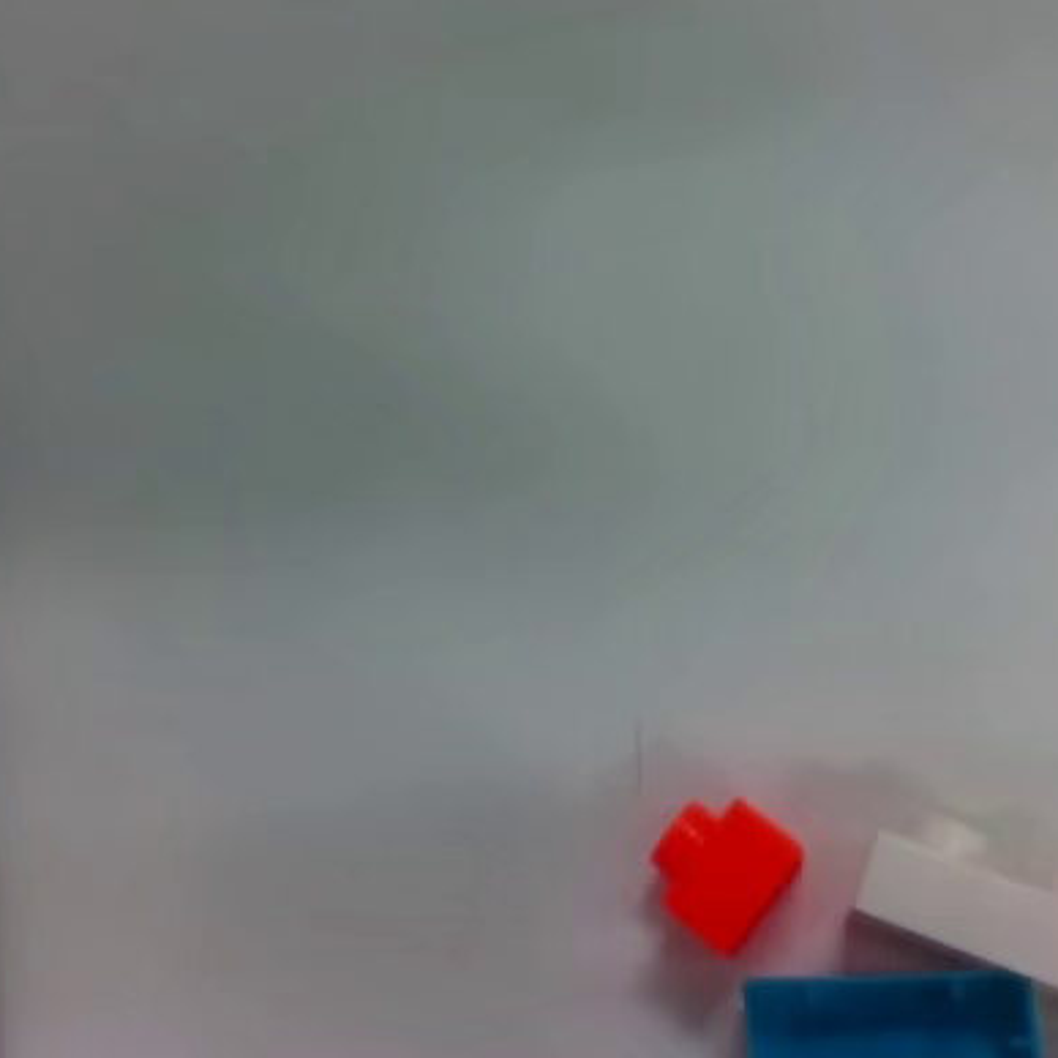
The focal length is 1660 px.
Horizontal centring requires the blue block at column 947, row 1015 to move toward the left.
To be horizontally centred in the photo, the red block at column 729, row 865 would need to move left.
